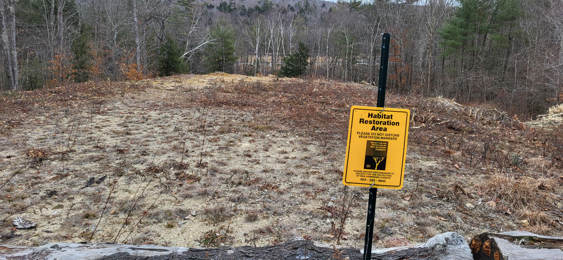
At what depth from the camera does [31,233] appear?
3012mm

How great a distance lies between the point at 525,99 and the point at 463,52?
8.01m

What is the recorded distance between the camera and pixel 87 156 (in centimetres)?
511

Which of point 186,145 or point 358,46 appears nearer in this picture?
point 186,145

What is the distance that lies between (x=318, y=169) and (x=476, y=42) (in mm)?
23839

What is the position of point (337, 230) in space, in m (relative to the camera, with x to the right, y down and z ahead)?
(0.62, 1.11, 3.26)

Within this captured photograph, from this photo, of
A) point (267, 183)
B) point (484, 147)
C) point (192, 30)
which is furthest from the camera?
point (192, 30)

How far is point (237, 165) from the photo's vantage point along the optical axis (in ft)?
17.0

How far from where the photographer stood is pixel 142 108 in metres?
9.07

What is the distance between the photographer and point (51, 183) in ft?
13.4

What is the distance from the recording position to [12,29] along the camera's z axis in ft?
50.2

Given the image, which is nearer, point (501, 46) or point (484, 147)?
point (484, 147)

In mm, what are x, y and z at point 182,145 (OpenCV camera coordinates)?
(-2025, 322, 6012)

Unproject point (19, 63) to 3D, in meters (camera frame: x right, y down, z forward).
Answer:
(-20.65, -5.28, 23.28)

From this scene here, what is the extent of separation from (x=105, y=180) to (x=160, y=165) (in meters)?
0.85

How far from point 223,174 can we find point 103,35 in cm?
2398

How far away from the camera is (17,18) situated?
23.7 metres

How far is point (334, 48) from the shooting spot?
1390 inches

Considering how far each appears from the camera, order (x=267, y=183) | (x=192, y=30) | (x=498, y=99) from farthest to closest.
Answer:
(x=192, y=30), (x=498, y=99), (x=267, y=183)

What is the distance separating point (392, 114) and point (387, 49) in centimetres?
38

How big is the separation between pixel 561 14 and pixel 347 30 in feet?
69.0

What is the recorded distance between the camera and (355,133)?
1.76m
